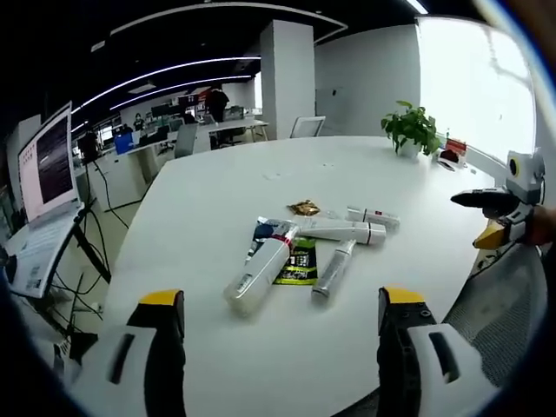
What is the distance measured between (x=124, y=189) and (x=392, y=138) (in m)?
3.015

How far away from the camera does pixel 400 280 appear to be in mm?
242

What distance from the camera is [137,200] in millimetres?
2051

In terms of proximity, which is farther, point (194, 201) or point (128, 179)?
point (128, 179)

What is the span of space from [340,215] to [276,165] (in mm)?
385

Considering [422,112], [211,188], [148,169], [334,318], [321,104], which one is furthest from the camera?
[321,104]

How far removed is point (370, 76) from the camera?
2171 millimetres

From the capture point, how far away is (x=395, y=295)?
0.267 feet

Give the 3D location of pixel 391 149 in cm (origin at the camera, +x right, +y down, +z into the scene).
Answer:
(71.1, -37.9, 100.4)

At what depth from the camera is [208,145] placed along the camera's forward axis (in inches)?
85.01

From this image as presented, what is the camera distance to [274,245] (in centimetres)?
27.6

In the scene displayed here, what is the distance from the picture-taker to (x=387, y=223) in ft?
1.127

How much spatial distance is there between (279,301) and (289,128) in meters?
3.035

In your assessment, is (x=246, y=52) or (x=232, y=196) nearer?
(x=232, y=196)

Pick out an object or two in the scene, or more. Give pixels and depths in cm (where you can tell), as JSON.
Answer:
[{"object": "slim tube", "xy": [333, 270], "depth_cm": 24.3}, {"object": "long tube", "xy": [344, 231], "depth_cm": 32.3}, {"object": "gold wrapper", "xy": [305, 206], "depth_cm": 44.3}, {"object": "red band", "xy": [282, 239]}, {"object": "green-black sachet", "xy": [297, 263], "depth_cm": 29.1}, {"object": "white table", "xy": [261, 348], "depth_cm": 17.4}]

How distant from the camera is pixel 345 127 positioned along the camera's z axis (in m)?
3.082

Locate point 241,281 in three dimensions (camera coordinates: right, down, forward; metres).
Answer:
(-0.052, 0.095, 0.218)

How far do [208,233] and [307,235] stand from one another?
208mm
